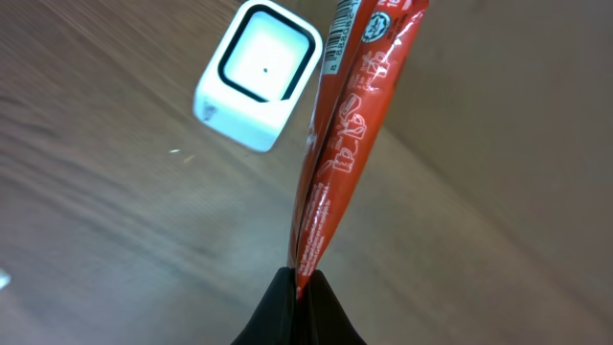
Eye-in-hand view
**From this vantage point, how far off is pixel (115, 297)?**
approximately 27.6 cm

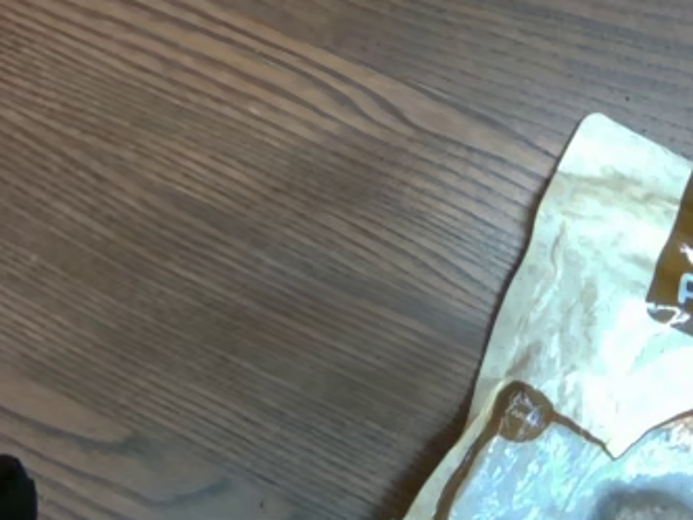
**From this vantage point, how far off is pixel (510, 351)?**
approximately 23.6 cm

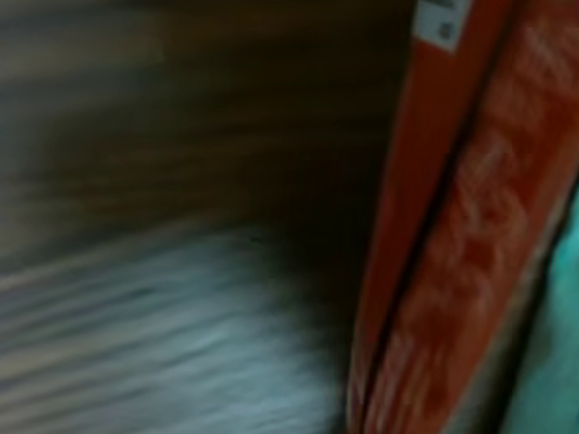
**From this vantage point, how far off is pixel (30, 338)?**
approximately 10.0 cm

